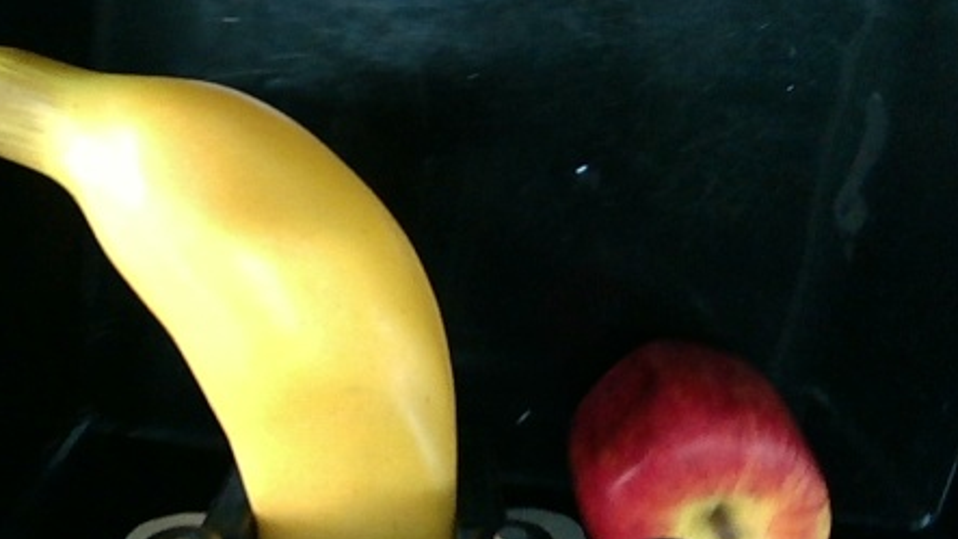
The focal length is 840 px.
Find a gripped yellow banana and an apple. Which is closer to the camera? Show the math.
Gripped yellow banana: at (282, 280), depth ≈ 11.2 cm
Apple: at (690, 453), depth ≈ 23.1 cm
Depths: 11.2 < 23.1
Closer: gripped yellow banana
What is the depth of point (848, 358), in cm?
28.0
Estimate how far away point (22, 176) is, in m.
0.223
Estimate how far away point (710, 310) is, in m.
0.275
